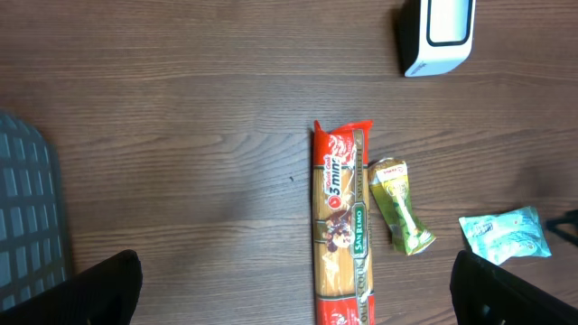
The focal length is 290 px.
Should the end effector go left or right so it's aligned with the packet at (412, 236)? right
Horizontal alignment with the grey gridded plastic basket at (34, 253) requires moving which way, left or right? left
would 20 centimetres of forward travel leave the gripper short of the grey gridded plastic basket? no
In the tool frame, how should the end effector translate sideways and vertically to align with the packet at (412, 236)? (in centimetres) right: 16.6 centimetres, down: 19.2 centimetres
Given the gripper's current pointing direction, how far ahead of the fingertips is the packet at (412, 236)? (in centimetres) 24.3 centimetres
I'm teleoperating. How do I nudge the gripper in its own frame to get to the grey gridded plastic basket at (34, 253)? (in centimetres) left: 24.8 centimetres, down: 13.0 centimetres, forward: 14.3 centimetres
